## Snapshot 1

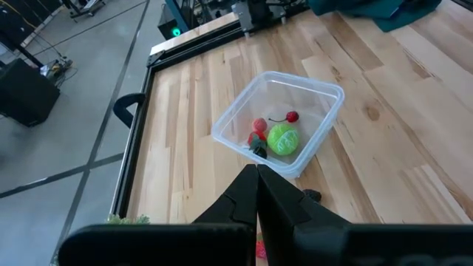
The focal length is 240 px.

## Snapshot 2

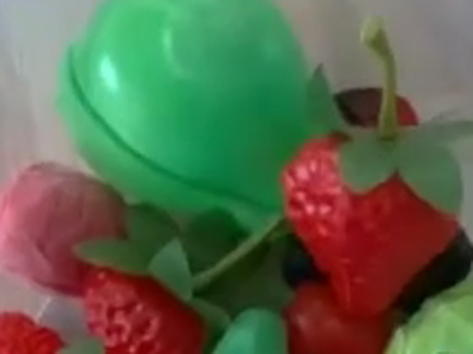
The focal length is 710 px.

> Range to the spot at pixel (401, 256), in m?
0.12
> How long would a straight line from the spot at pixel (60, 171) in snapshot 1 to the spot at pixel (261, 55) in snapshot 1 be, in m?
2.32
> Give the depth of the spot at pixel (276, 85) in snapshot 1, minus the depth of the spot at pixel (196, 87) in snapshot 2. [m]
0.31
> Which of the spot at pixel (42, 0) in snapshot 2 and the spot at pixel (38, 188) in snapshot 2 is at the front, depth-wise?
spot at pixel (38, 188) in snapshot 2
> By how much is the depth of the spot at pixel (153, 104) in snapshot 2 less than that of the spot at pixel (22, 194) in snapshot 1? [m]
1.99
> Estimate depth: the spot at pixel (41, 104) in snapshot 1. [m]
2.86
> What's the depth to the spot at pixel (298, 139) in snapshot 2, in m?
0.14
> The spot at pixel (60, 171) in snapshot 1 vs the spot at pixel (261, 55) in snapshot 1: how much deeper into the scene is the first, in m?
1.54
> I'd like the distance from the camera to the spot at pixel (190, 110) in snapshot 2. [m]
0.13
